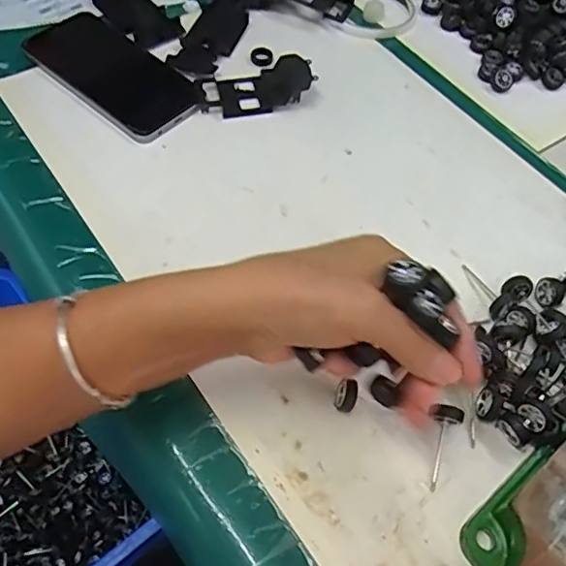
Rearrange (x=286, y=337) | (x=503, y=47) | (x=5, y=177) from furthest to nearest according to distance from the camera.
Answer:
1. (x=503, y=47)
2. (x=5, y=177)
3. (x=286, y=337)

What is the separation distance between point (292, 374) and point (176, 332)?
10.5cm

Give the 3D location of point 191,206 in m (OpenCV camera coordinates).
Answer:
(-0.066, -0.055, 0.413)

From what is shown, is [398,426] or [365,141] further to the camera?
[365,141]

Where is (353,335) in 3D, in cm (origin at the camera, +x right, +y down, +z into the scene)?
(3.2, 2.4, 26.4)

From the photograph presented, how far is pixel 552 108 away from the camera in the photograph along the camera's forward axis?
1.657 ft

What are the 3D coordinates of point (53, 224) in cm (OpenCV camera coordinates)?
(-16.0, -4.1, 40.1)

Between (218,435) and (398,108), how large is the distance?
1.036 feet

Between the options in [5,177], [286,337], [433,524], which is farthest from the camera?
[5,177]

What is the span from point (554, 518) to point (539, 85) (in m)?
0.391

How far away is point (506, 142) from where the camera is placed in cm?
47.7

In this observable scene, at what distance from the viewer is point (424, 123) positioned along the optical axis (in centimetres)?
47.9

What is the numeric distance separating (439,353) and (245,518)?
13.5 cm

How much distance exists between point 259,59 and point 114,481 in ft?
2.083

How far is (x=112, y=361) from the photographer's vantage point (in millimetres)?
268

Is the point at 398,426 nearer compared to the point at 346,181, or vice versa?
the point at 398,426

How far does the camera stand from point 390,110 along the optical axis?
0.485m

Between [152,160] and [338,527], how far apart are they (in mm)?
291

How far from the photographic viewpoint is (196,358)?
0.281 meters

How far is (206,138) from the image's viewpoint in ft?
1.505

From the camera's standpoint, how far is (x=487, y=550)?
30.0 centimetres

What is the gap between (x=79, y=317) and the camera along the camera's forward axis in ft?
0.877

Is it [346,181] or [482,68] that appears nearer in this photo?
[346,181]
